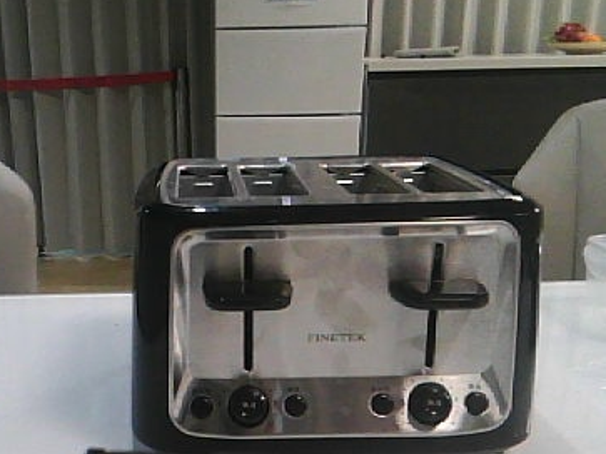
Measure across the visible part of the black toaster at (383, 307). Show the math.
Physical size ≈ 24.7 cm
Edges: (135, 304), (536, 310)
Apparent size = √((536 - 135)² + (310 - 304)²) = 401 px
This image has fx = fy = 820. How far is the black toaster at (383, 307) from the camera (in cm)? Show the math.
Depth = focal length × physical size / apparent size = 820 × 24.7 / 401 = 50.5 cm
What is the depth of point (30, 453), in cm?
56.9
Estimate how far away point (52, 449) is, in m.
0.574
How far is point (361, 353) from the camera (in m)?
0.517
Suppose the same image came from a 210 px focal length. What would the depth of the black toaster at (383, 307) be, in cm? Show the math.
Depth = focal length × physical size / apparent size = 210 × 24.7 / 401 = 12.9 cm
